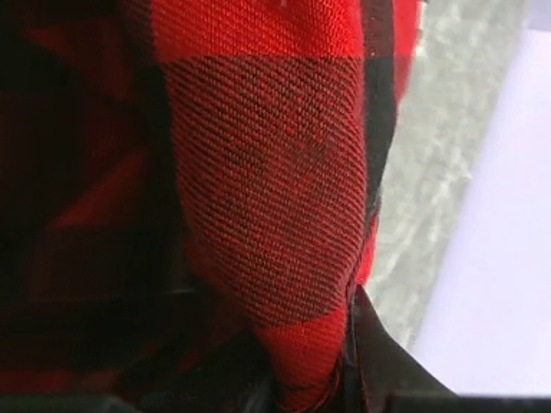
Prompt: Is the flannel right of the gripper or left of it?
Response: left

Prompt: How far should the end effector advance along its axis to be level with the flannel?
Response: 1.8 in

